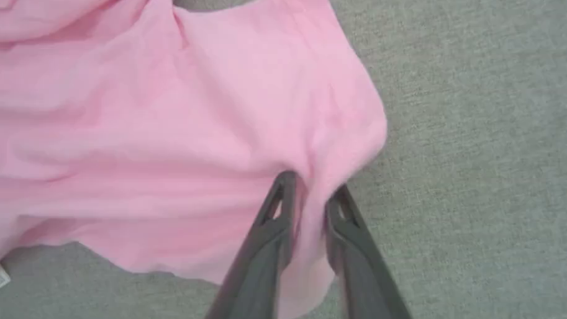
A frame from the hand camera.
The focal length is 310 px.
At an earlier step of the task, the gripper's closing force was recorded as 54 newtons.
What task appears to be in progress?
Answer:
The gripper appears to be manipulating a piece of cloth, possibly to fold or spread it.
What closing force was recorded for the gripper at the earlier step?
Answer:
The recorded closing force was 54 newtons.
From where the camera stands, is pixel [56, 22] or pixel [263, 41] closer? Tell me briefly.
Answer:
Closer: pixel [263, 41]
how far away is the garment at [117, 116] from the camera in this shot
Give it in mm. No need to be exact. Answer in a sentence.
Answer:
The depth is 156 mm.
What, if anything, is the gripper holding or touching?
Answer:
Pink fabric
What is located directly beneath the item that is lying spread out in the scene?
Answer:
A grey textured surface
